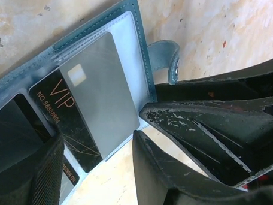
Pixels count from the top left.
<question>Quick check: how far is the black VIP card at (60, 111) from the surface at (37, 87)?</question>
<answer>22 millimetres</answer>
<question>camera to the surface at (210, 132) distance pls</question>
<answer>174 millimetres</answer>
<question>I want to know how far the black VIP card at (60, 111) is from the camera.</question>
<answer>138 millimetres</answer>
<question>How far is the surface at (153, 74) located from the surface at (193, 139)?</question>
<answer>60 millimetres</answer>
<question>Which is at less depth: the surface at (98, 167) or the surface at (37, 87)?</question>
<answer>the surface at (37, 87)</answer>
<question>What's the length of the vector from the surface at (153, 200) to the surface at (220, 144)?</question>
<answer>103 millimetres</answer>
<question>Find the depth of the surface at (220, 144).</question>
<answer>176 millimetres</answer>
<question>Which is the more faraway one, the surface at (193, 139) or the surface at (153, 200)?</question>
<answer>the surface at (193, 139)</answer>
